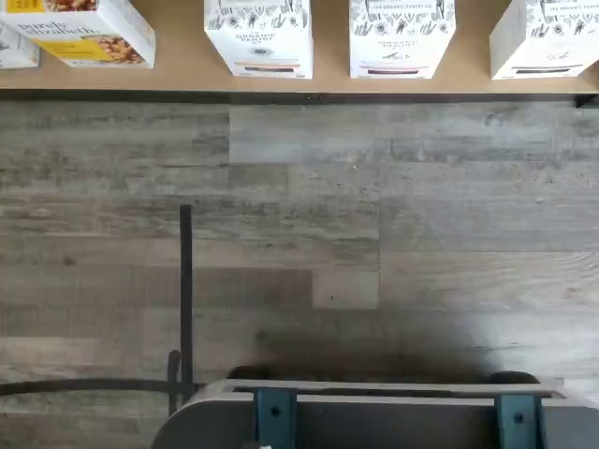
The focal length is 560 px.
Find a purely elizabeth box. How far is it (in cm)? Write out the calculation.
Location: (260, 37)
Edge pixels: (211, 39), (312, 39)
Size in the image = 312 - 211 = 101 px
Physical size ≈ 12.6 cm
Depth = focal length · physical size / size in the image = 560 · 12.6 / 101 = 69.9 cm
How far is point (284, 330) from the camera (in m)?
0.908
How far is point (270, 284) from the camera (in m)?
0.914
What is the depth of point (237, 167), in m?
0.925
